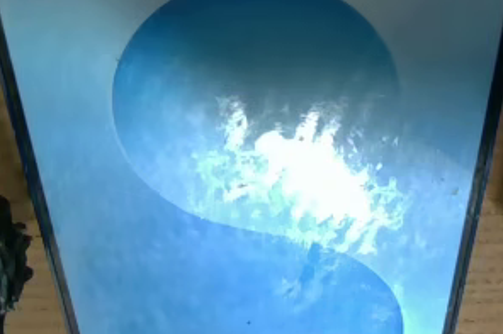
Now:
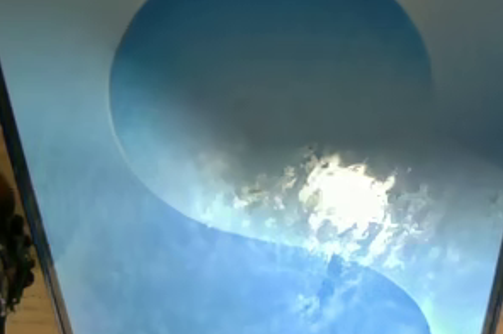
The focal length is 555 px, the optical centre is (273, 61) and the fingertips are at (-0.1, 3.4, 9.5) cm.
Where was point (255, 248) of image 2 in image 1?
[242, 238]
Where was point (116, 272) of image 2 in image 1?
[116, 259]
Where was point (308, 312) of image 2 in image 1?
[290, 295]
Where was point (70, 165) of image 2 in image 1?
[77, 163]
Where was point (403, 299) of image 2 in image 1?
[376, 282]
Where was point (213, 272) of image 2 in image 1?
[204, 259]
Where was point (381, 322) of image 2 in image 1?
[357, 304]
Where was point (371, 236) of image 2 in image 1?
[346, 225]
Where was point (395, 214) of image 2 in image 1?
[367, 206]
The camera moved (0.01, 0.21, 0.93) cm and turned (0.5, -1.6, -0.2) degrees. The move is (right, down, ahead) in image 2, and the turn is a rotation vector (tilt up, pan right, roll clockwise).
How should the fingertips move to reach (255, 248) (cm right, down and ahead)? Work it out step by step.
Match in image 1: (242, 238)
Lens distortion: small
With the camera's turn undone = (242, 238) rotated by (-0.5, 1.6, 0.2) degrees = (257, 243)
Parallax in y = 243 - 248 = -5 px, too small to triangulate
Estimated depth ≈ 8.4 cm
Right of the camera = (x - centre x) * depth / focal length = (255 - 273) * 8.4 / 555 = -0.3 cm
Down from the camera = (y - centre y) * depth / focal length = (248 - 61) * 8.4 / 555 = 2.8 cm
From the fingertips = (right, down, depth) - fingertips = (-0.3, 2.8, 8.4) - (-0.1, 3.4, 9.5) = (-0.2, -0.6, -1.1) cm
Between the fingers? yes
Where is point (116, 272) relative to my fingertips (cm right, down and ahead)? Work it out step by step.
Match in image 1: (116, 259)
Lens distortion: small
With the camera's turn undone = (116, 259) rotated by (-0.5, 1.6, 0.2) degrees = (131, 262)
Parallax in x = 131 - 116 = 15 px
Pixels from centre = 131 - 273 = -142 px
Depth = (focal length * move right - pixels from centre * move ahead) / parallax = (555 * 0.01 - (-142) * 0.93) / 15 = (5.55 - (-132.06)) / 15 = 137.61 / 15 = 9.2 cm
Right of the camera = (x - centre x) * depth / focal length = (116 - 273) * 9.2 / 555 = -2.6 cm
Down from the camera = (y - centre y) * depth / focal length = (272 - 61) * 9.2 / 555 = 3.5 cm
From the fingertips = (right, down, depth) - fingertips = (-2.6, 3.5, 9.2) - (-0.1, 3.4, 9.5) = (-2.5, 0.1, -0.3) cm
Between the fingers? maybe
